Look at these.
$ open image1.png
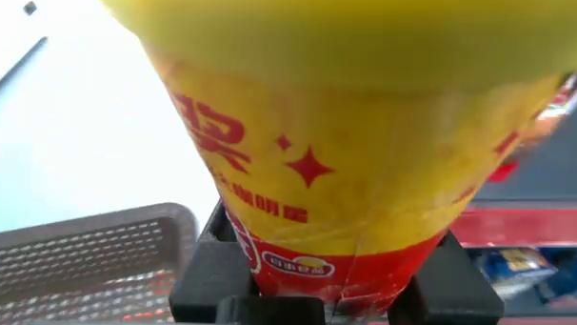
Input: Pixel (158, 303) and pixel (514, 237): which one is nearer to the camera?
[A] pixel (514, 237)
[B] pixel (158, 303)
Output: A
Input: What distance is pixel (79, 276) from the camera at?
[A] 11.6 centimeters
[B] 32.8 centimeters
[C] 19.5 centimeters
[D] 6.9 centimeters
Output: B
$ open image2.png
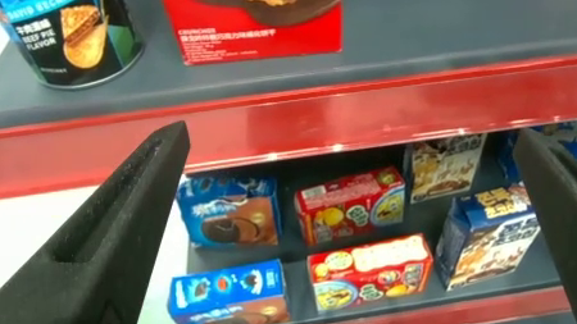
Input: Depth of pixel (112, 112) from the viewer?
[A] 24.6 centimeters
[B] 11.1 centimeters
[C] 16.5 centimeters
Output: A
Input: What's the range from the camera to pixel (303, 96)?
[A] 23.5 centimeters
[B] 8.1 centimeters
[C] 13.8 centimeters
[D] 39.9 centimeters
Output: A
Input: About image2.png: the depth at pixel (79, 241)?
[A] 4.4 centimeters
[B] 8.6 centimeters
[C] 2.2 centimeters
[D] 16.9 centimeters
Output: B
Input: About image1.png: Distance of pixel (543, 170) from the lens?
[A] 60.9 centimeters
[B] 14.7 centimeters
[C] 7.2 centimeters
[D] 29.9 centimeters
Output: D
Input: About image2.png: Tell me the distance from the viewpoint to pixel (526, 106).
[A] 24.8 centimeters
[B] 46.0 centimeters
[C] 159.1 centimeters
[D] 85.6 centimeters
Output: A
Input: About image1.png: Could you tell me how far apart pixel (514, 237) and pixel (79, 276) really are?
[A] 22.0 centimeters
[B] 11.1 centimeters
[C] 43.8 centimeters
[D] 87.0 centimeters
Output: C
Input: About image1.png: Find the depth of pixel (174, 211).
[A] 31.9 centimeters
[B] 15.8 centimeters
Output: A
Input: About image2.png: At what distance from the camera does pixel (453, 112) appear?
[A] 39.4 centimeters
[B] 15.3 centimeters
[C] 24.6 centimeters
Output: C
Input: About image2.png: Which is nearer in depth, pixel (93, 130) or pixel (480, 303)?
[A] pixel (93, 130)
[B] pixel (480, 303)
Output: A
